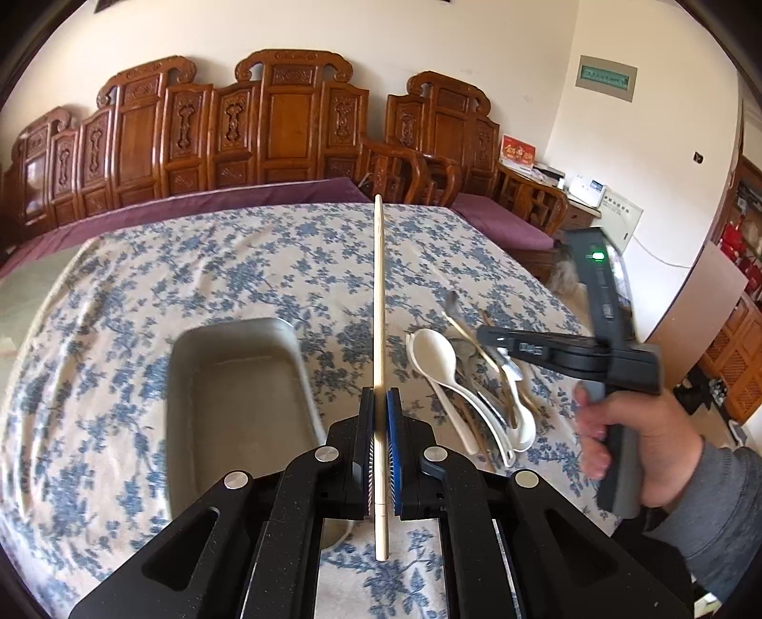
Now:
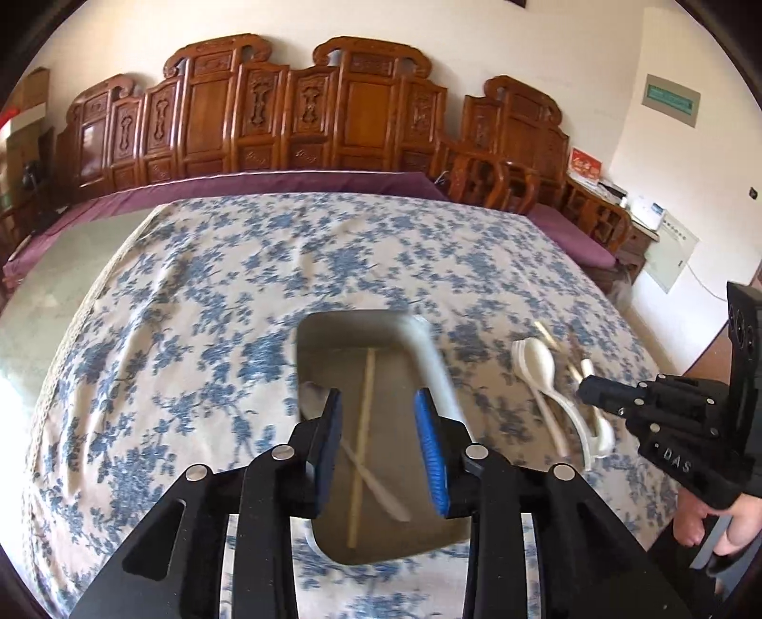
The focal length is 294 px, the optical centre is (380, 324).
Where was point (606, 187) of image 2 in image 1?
[541, 170]
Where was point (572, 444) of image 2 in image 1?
[484, 438]
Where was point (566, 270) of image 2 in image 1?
[488, 255]
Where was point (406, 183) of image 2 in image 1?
[328, 189]
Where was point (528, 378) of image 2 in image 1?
[423, 373]
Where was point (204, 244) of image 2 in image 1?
[122, 274]
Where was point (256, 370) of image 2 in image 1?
[153, 389]
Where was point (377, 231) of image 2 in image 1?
[279, 241]
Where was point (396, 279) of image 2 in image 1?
[289, 286]
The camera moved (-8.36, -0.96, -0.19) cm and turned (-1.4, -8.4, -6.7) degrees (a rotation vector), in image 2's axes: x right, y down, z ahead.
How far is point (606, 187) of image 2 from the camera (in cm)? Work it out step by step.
In image 1: (541, 170)
Lens distortion: too large to triangulate
Depth by eye: about 128.5 cm
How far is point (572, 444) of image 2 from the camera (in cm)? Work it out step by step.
In image 1: (484, 438)
Lens distortion: too large to triangulate
Depth by eye: about 25.5 cm
